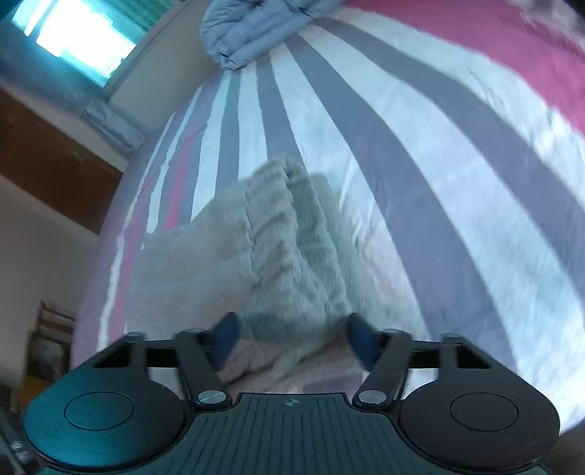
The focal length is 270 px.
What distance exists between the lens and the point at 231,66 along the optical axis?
69.1cm

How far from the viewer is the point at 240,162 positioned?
1.310ft

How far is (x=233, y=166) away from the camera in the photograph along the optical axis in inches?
16.05

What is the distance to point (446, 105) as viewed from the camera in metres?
0.21

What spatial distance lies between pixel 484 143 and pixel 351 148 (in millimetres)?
137

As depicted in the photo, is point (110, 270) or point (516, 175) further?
point (110, 270)

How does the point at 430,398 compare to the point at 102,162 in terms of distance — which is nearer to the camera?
the point at 430,398

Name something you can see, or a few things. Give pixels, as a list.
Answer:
- pants [263,249]
- wooden door [44,164]

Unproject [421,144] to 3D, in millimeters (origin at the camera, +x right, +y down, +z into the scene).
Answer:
(117, -101, 211)

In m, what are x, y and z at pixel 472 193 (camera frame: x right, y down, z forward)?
(0.135, -0.047, 0.167)

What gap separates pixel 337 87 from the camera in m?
0.33

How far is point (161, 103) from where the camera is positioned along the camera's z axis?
4.586 ft

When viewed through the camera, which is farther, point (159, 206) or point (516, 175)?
point (159, 206)

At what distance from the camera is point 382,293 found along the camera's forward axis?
0.605 ft

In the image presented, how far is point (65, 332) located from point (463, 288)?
2263mm

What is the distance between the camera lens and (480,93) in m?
0.18

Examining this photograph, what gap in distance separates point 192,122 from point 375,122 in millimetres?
668

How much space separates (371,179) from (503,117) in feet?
0.48
